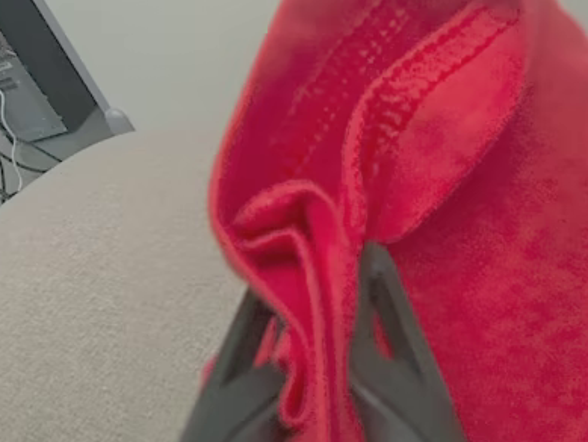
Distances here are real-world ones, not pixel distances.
The direct distance between the spot at pixel (x=112, y=220) and the spot at pixel (x=209, y=31) works out to 0.414 meters.
From the viewpoint, the spot at pixel (x=132, y=37) is farther than the spot at pixel (x=183, y=286) by approximately 0.557 meters.
The estimated depth of the spot at pixel (x=112, y=220) from the camera is 0.562 meters.
Measured from the camera, the farther of the spot at pixel (x=209, y=31) and the spot at pixel (x=38, y=386) is the spot at pixel (x=209, y=31).
A straight line from the spot at pixel (x=38, y=386) to the spot at pixel (x=183, y=286) would be 0.094 meters long.
